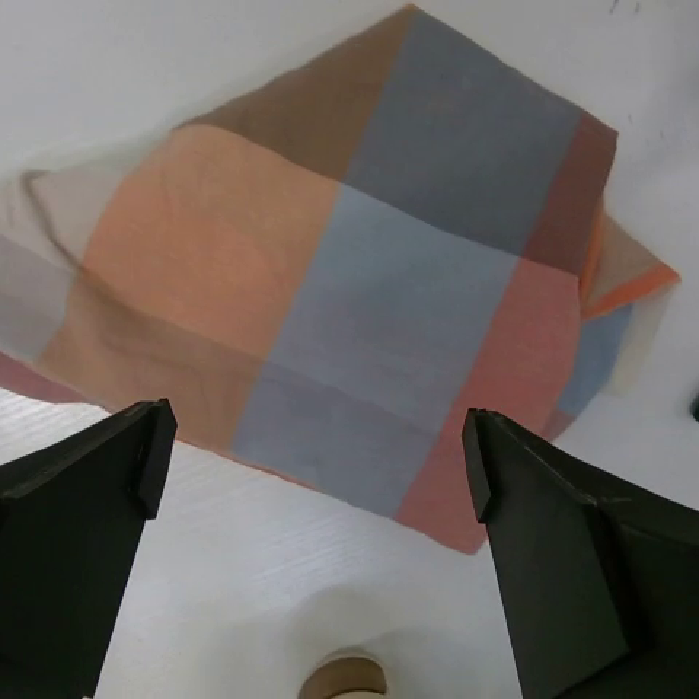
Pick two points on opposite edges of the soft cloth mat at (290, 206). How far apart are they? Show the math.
Real size ≈ 23.8 cm
Endpoints: (207, 449), (349, 38)
Apparent size = √((349 - 207)² + (449 - 38)²) = 435 px
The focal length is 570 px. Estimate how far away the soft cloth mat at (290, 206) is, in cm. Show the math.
Distance from the camera = focal length · real size / apparent size = 570 · 23.8 / 435 = 31.2 cm
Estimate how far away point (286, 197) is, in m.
0.313
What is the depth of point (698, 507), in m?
0.375
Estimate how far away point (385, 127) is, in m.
0.303
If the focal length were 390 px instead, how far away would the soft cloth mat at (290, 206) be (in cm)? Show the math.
Distance from the camera = focal length · real size / apparent size = 390 · 23.8 / 435 = 21.3 cm
